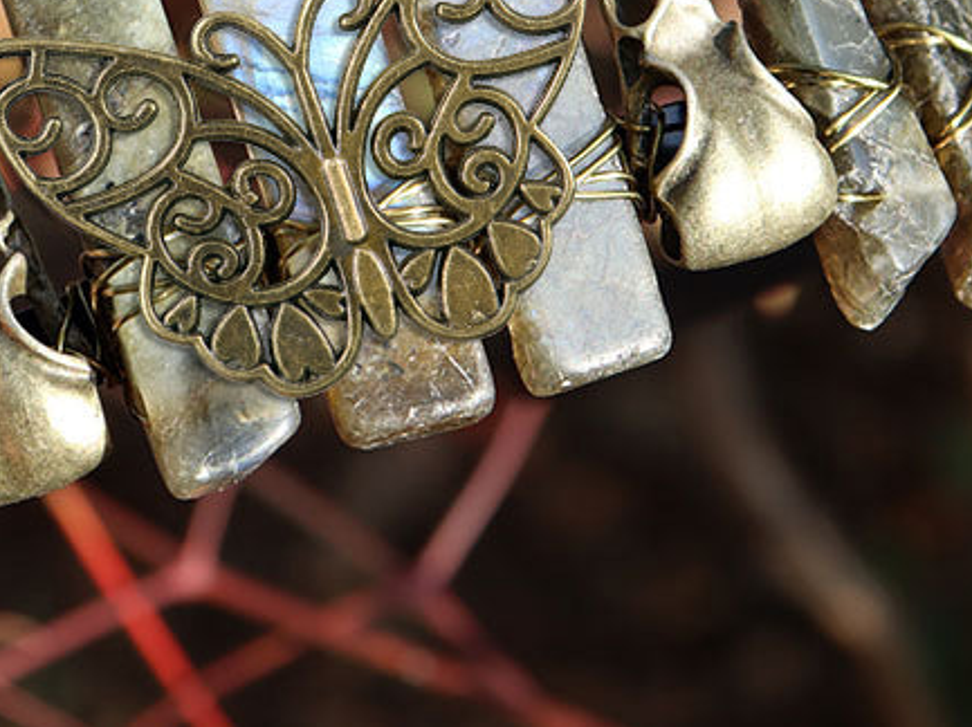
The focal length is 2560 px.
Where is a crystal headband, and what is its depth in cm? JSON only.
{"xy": [266, 185], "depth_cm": 18.5}
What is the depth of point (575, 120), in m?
0.189
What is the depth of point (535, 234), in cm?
18.5
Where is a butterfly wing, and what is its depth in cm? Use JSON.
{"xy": [472, 104], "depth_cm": 18.7}
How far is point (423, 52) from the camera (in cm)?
18.7
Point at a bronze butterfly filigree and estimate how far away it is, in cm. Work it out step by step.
Location: (326, 151)
Edge pixels: (75, 227), (578, 52)
Apparent span = √((578 − 75)² + (227 − 52)²) = 533 px
Physical span ≈ 3.8 cm
Depth = focal length × physical span / apparent span = 2560 × 3.8 / 533 = 18.3 cm
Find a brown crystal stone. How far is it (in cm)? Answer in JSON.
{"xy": [811, 23], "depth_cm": 19.0}
